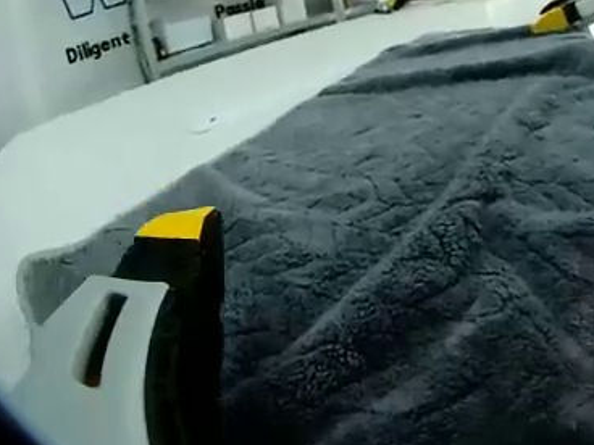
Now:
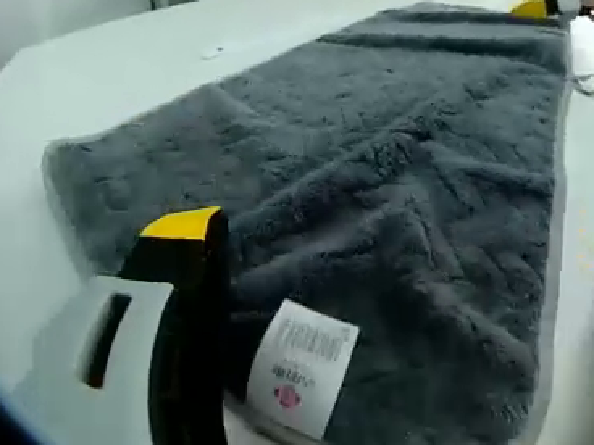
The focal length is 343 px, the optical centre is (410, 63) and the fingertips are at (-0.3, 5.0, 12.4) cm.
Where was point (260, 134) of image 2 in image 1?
[274, 230]
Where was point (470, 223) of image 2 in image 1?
[592, 301]
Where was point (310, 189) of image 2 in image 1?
[358, 310]
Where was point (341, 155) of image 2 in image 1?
[389, 248]
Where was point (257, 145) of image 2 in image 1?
[272, 247]
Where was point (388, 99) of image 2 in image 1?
[424, 153]
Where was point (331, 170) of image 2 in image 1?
[383, 277]
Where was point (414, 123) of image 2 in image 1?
[476, 182]
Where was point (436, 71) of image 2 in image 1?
[468, 106]
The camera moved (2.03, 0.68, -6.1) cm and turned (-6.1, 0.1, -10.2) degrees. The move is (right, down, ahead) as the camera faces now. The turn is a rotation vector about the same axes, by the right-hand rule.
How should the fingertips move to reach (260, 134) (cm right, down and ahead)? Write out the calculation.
Same point in image 1: (274, 230)
Lens distortion: too large to triangulate
Depth by eye ~ 22.9 cm
Right of the camera ~ -11.0 cm
Down from the camera ~ 5.2 cm
Offset = (right, down, depth) - fingertips = (-11.0, 5.2, 22.9) - (-0.3, 5.0, 12.4) = (-10.7, 0.2, 10.5) cm
Is that point where the fingertips would close? no
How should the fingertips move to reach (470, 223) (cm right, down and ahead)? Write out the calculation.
Same point in image 1: (592, 301)
Lens distortion: too large to triangulate
Depth by eye ~ 16.0 cm
Right of the camera ~ 3.1 cm
Down from the camera ~ 8.2 cm
Offset = (right, down, depth) - fingertips = (3.1, 8.2, 16.0) - (-0.3, 5.0, 12.4) = (3.4, 3.2, 3.6) cm
Is that point where the fingertips would close? no
